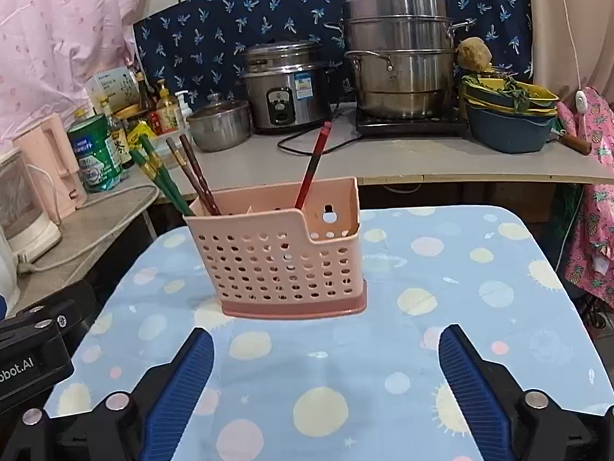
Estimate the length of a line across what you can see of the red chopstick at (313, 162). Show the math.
True size ≈ 8.7 cm
Edge pixels: (298, 209), (328, 120)
Apparent size = sqrt((328 - 298)^2 + (209 - 120)^2) = 94 px
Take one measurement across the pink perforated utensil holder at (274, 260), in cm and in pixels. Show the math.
True size ≈ 15.9 cm
Edge pixels: (270, 185), (283, 319)
Apparent size = sqrt((283 - 270)^2 + (319 - 185)^2) = 135 px
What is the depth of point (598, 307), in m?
0.981
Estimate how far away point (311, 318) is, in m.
0.390
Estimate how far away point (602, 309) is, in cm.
97.2
